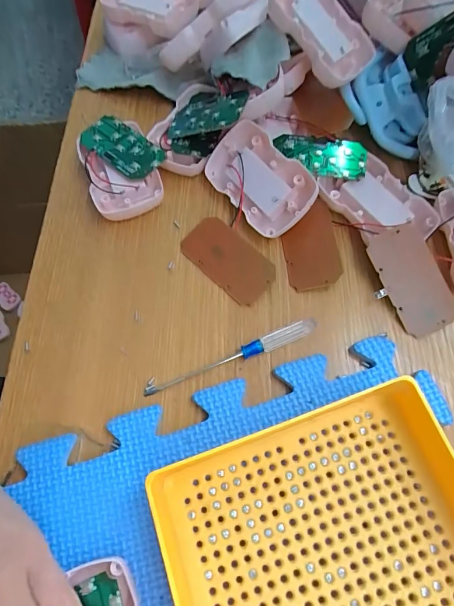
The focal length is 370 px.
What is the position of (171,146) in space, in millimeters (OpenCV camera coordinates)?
(-46, -130, 312)

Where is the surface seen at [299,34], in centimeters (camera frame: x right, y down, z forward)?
(5.4, -20.2, 28.1)

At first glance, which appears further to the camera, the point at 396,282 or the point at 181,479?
the point at 396,282

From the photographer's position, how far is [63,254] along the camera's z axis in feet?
0.948

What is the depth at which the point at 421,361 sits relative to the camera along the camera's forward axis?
25.0 cm

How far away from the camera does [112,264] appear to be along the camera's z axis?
0.949 feet

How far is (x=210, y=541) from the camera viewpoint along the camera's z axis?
19.4cm

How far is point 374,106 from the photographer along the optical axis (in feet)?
1.006

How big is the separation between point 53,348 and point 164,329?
0.254 feet

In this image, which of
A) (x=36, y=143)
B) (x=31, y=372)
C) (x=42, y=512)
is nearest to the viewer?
(x=42, y=512)

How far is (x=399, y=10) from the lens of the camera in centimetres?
30.1

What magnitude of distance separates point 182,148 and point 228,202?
0.199 ft

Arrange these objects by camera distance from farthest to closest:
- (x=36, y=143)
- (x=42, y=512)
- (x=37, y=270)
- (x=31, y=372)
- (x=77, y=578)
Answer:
(x=36, y=143) → (x=37, y=270) → (x=31, y=372) → (x=42, y=512) → (x=77, y=578)

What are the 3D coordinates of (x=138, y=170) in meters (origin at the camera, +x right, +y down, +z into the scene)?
(-0.070, -0.104, 0.295)

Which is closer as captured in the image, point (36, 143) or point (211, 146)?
point (211, 146)

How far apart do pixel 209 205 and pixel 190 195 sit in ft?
0.066

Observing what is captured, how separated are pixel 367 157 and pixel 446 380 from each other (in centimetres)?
17.5

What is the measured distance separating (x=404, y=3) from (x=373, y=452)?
0.335 metres

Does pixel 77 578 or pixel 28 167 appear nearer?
pixel 77 578

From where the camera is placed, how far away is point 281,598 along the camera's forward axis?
18.3 centimetres

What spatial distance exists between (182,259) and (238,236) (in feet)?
0.151

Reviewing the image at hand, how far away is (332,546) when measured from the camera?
0.628 feet

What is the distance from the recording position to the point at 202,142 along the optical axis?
0.295m
